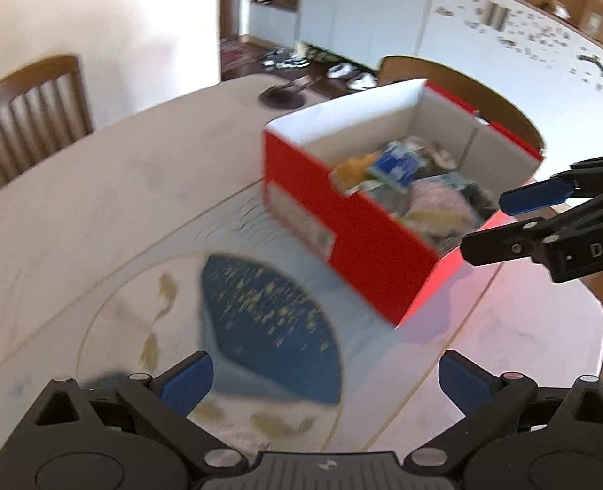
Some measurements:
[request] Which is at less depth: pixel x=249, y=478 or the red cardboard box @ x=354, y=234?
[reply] pixel x=249, y=478
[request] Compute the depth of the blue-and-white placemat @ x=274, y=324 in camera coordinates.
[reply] 12.5 inches
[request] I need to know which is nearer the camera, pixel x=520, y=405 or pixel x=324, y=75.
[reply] pixel x=520, y=405
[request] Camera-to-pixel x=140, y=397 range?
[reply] 3.1 inches
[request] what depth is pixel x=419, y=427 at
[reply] 10.3 inches
